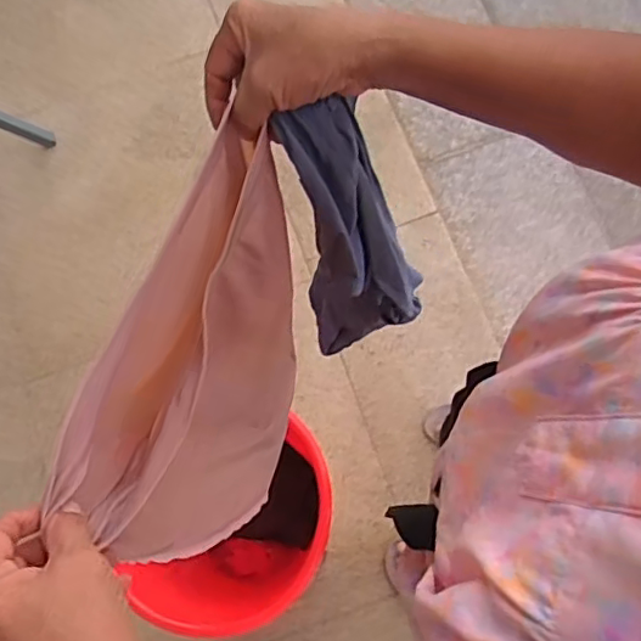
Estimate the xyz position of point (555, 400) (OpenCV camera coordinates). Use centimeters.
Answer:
(11.4, 3.9, 32.7)

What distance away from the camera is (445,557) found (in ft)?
1.26

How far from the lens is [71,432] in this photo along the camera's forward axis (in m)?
0.41

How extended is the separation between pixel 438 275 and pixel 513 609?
3.713ft

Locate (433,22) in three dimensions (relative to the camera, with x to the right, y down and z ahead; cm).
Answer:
(6.2, -16.3, 36.5)

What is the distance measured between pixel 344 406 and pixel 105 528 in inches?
36.39

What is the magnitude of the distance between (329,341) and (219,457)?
0.672 feet

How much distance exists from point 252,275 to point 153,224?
3.434 feet

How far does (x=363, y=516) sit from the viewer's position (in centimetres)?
128.6

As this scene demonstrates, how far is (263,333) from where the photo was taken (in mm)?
526

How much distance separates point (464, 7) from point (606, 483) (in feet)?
5.21

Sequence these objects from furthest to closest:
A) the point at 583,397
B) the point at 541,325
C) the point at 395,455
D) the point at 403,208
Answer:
the point at 403,208 → the point at 395,455 → the point at 541,325 → the point at 583,397

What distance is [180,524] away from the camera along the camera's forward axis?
52.4cm

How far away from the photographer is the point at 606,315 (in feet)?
1.01

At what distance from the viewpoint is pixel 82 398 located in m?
0.41

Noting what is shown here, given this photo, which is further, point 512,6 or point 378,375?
point 512,6

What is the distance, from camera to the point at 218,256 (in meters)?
0.44

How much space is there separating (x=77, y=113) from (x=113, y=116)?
0.09 meters

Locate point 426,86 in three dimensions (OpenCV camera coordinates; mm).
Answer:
(61, -134, 384)

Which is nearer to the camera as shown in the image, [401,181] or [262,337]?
[262,337]

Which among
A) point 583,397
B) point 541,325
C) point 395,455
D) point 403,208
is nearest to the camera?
point 583,397

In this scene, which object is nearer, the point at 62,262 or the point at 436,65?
the point at 436,65

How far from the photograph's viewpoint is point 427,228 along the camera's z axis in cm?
140.5
